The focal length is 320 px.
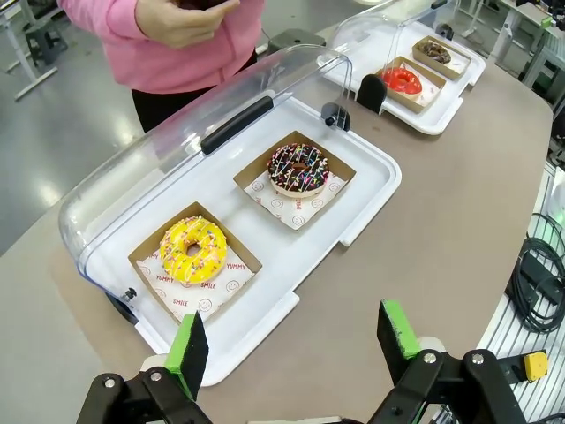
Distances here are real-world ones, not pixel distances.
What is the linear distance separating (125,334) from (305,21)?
2650 mm

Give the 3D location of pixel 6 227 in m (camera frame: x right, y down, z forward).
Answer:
(-1.596, 0.061, 1.356)

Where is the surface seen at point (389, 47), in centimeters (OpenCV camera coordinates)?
(19.2, -30.3, 49.5)

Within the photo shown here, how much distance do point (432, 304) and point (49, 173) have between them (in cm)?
197.0

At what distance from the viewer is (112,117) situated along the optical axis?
1740 mm

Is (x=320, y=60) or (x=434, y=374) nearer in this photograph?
(x=434, y=374)

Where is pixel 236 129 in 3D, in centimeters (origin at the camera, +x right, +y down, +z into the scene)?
(-4.5, -8.6, 30.5)

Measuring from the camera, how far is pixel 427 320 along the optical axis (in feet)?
1.338

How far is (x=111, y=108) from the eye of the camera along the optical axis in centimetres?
178.0

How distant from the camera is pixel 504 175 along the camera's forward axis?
0.538 meters

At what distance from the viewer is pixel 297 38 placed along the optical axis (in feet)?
5.227

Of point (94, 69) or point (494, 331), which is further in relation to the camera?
point (94, 69)

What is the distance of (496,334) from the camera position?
531 millimetres

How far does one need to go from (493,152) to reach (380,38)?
334mm

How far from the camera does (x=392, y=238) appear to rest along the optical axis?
46.8 centimetres

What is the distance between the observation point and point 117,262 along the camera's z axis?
1.386ft

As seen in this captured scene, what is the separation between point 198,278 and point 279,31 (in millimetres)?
2365

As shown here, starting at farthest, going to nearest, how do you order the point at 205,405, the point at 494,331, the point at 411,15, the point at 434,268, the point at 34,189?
the point at 34,189 → the point at 494,331 → the point at 411,15 → the point at 434,268 → the point at 205,405

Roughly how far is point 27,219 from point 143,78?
143.7 centimetres

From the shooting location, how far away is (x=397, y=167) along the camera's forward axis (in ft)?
1.634

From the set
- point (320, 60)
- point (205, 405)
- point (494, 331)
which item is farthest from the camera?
point (494, 331)

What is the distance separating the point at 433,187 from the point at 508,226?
0.550ft

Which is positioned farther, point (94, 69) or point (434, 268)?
point (94, 69)
